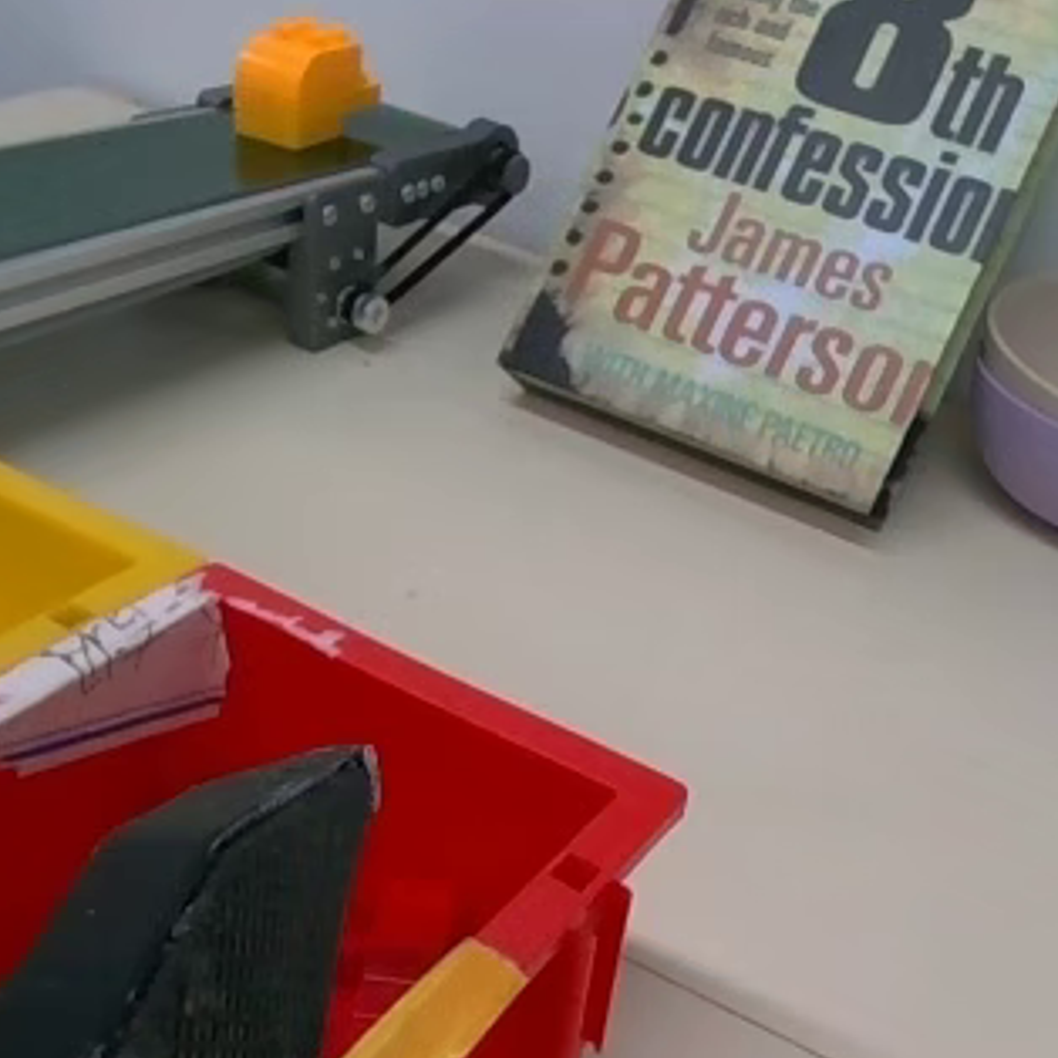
How wide is the yellow-orange block at (298, 75) from the gripper's point of view, in centimeters? 6.4
Please tell me the depth of the yellow-orange block at (298, 75) as seen from the camera. Use centimeters. 54.7
